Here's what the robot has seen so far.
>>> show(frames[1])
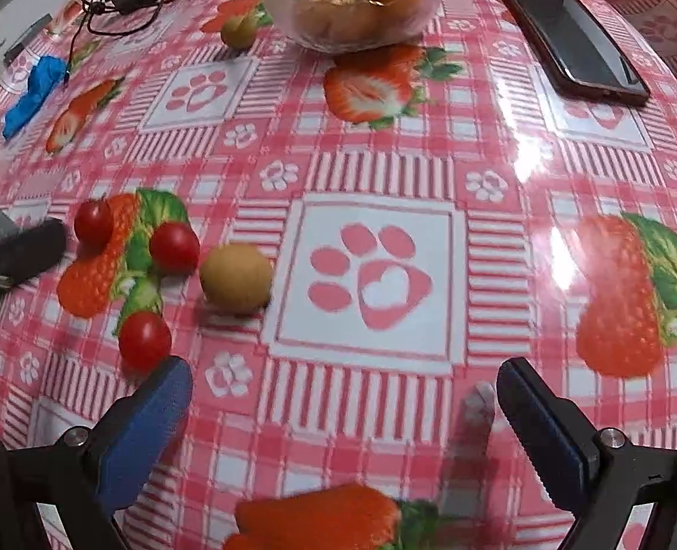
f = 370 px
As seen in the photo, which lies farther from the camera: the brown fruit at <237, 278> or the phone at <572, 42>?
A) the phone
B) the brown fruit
A
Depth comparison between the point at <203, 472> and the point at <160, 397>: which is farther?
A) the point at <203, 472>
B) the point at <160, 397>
A
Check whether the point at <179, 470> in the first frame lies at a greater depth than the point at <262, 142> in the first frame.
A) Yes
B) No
B
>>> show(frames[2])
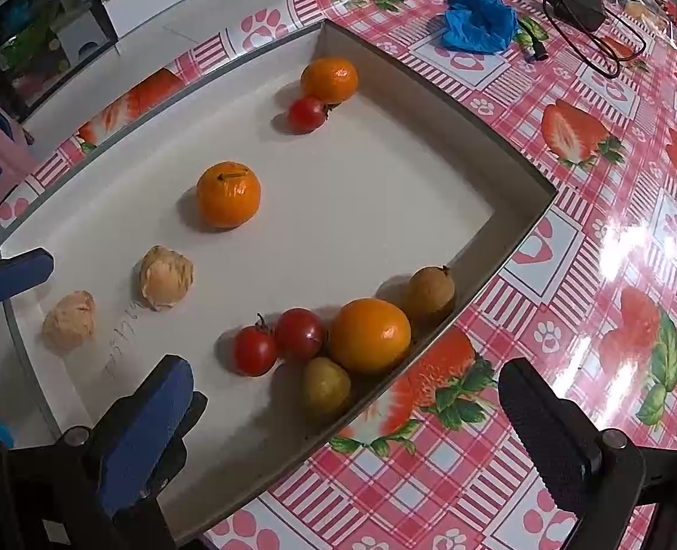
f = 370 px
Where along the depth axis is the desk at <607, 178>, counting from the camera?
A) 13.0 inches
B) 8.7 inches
B
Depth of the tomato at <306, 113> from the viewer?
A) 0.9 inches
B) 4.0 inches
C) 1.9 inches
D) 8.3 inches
D
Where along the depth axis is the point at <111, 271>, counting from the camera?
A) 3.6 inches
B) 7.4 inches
B
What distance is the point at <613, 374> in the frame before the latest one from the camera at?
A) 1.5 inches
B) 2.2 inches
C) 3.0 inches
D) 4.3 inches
D
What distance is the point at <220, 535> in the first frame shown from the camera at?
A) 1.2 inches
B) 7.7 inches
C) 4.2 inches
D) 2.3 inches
C
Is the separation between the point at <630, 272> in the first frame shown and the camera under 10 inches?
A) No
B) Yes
B
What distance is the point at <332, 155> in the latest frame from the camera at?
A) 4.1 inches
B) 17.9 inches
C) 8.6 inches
C
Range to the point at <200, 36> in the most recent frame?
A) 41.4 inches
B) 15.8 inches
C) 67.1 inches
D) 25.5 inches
A
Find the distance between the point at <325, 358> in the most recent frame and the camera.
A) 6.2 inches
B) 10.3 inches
A
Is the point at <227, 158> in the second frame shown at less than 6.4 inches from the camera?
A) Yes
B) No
B
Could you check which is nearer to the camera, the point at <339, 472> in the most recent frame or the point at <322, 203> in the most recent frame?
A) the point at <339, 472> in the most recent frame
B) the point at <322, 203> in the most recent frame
A
